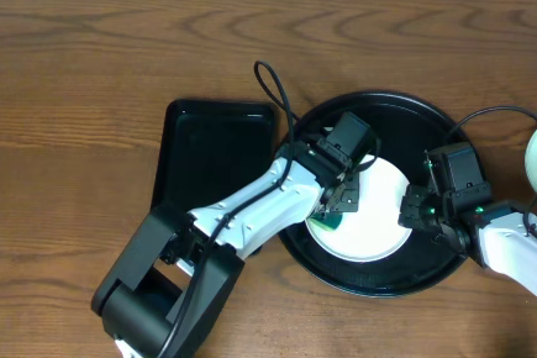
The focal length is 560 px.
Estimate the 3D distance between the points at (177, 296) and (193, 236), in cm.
5.4
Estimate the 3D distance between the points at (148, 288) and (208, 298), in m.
0.06
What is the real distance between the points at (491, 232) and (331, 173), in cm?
18.9
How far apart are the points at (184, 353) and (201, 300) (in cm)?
6.0
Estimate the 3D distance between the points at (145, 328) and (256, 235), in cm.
12.6
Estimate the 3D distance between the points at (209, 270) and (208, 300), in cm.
2.4
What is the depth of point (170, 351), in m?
0.47
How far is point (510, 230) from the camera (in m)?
0.61
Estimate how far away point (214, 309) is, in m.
0.47
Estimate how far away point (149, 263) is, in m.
0.47
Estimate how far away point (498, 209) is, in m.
0.66
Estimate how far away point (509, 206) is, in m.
0.66
